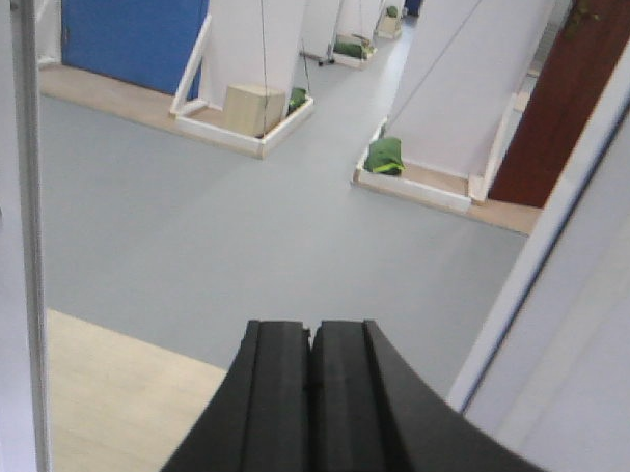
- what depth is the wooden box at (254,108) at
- 2.71 m or so.
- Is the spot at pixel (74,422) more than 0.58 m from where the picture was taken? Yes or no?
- Yes
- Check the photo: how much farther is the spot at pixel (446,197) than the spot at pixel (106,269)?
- It's 0.95 m farther away.
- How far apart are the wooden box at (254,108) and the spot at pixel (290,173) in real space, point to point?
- About 0.41 m apart.
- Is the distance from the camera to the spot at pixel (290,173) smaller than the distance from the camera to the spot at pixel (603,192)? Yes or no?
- No
